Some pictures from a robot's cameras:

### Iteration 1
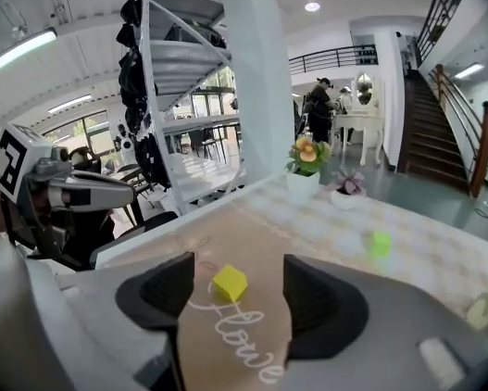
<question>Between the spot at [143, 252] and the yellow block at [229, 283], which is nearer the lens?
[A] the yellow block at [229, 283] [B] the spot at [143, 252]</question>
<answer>[A]</answer>
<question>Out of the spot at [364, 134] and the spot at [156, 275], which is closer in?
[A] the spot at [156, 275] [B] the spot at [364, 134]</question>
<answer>[A]</answer>

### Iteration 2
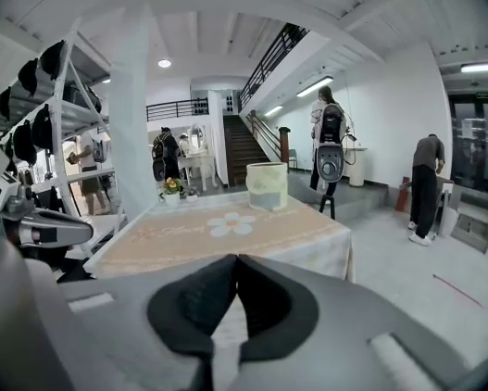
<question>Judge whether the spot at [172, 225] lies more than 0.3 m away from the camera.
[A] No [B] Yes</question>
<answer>[B]</answer>
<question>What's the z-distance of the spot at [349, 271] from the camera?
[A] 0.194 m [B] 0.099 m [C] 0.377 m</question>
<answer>[C]</answer>
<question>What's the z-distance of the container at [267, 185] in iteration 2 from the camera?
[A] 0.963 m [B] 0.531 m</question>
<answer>[B]</answer>
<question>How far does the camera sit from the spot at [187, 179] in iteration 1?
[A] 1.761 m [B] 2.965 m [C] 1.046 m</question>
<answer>[C]</answer>
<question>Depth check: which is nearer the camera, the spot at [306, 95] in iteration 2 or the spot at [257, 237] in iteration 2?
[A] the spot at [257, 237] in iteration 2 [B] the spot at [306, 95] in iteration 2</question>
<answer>[A]</answer>
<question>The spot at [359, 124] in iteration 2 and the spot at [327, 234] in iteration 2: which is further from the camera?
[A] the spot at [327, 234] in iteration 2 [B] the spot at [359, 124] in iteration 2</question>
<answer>[B]</answer>
